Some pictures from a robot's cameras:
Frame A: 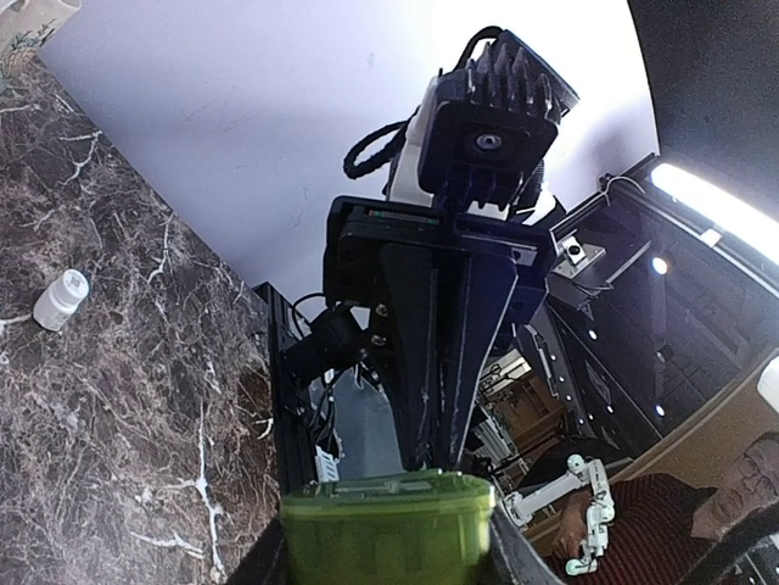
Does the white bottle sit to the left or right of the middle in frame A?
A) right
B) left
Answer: B
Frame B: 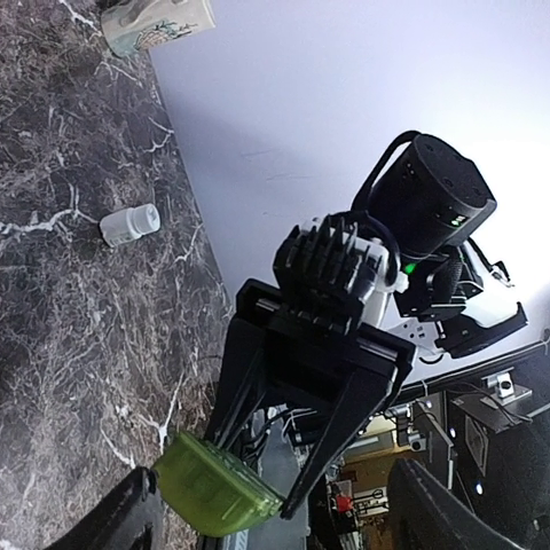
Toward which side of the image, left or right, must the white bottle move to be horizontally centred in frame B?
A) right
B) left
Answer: A
